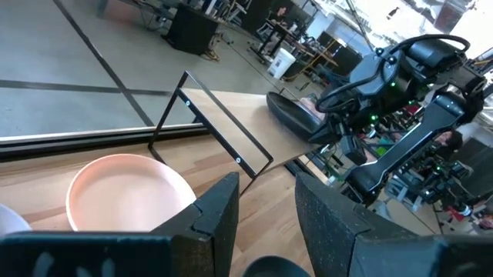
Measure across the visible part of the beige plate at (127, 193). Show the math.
True size ≈ 17.9 cm
Edges: (68, 192), (192, 192)
Size in pixels = 192 - 68 = 124 px
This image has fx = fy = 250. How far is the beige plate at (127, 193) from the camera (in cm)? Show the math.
Depth = focal length × true size / size in pixels = 250 × 17.9 / 124 = 36.1 cm
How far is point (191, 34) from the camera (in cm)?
352.5
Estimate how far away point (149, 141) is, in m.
0.49
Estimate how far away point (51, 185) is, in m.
0.33
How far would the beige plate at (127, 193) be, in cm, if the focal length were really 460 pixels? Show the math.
Depth = focal length × true size / size in pixels = 460 × 17.9 / 124 = 66.4 cm
